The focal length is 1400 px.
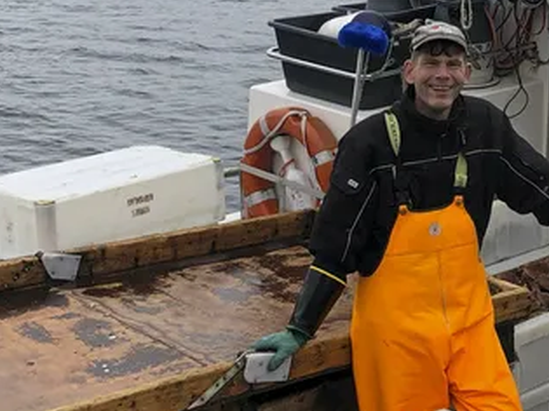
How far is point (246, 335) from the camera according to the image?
17.2 feet

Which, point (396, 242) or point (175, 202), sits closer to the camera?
point (396, 242)

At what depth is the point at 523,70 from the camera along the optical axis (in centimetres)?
717

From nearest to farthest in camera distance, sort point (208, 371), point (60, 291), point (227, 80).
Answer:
point (208, 371) < point (60, 291) < point (227, 80)

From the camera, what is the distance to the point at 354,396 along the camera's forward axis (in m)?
5.27

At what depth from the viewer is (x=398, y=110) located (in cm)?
490

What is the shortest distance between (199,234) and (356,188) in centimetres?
145

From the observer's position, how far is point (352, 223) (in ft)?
15.8

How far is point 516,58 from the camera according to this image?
7.09 meters

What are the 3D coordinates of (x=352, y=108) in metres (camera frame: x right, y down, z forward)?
(0.37, -0.45, 6.54)

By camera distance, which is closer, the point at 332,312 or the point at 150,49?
the point at 332,312

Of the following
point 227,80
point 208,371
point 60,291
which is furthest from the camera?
point 227,80

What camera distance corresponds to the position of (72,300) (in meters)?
5.59

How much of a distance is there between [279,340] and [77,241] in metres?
1.67

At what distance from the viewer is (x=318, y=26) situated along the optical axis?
7623 millimetres

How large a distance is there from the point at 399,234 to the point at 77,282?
1551 millimetres

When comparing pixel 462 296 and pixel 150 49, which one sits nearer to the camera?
pixel 462 296

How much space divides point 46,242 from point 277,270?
3.25ft

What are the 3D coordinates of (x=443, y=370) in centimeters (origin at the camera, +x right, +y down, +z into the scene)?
(59, 58, 489)

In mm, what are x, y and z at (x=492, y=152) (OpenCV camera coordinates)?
(786, -194, 5042)

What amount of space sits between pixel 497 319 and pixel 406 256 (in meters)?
0.85

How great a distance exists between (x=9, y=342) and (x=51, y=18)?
20460 millimetres

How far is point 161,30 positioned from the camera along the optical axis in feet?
79.0
